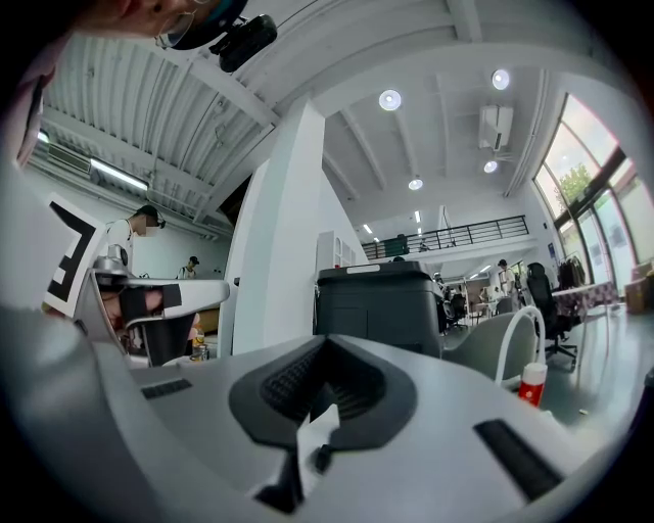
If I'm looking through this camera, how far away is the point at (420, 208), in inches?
194.1
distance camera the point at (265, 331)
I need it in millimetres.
408
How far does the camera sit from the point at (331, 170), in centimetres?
481.8
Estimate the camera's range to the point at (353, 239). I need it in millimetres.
3244
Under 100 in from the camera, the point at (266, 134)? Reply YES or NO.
YES
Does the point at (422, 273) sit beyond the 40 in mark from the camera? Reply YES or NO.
NO
